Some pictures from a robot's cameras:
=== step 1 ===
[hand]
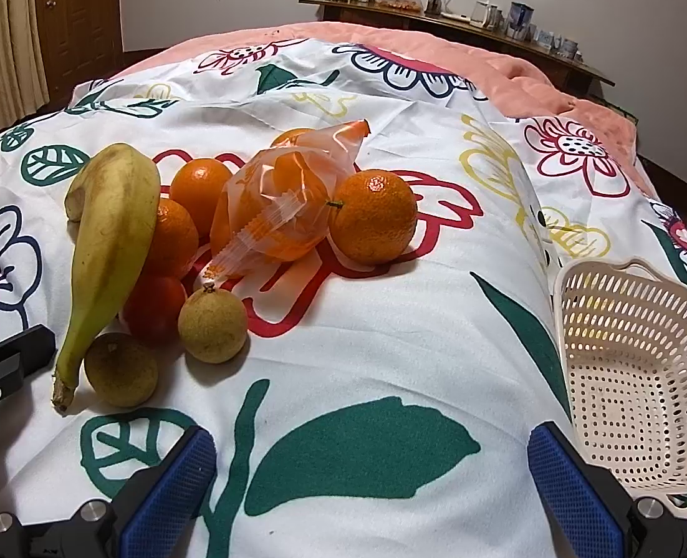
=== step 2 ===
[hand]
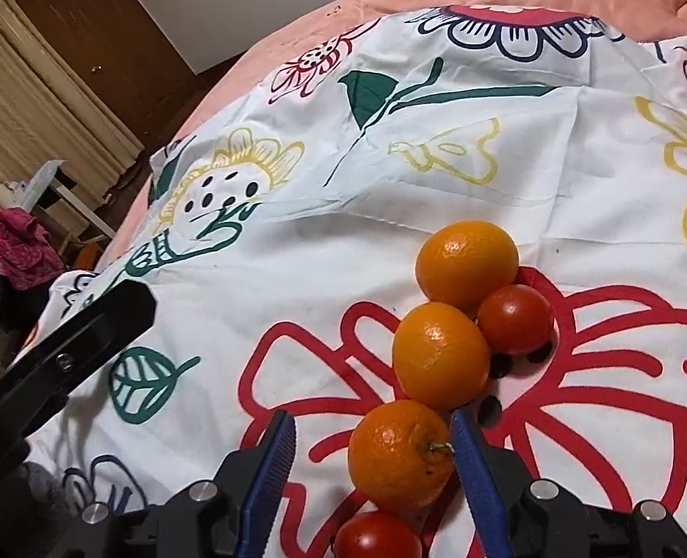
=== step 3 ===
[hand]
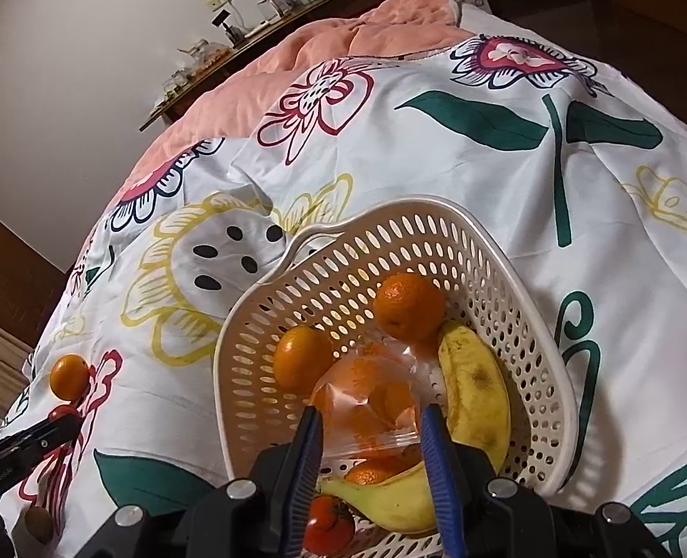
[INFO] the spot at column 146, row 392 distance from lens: 0.197 meters
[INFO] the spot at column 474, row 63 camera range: 0.423 meters
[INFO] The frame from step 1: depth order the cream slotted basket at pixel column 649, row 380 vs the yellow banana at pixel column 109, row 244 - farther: The cream slotted basket
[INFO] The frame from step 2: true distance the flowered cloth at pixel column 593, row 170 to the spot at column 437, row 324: 0.120 meters
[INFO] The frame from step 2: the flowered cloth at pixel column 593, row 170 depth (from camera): 0.159 meters
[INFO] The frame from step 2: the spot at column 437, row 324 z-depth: 0.135 meters
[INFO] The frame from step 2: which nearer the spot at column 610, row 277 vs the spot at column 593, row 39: The spot at column 610, row 277
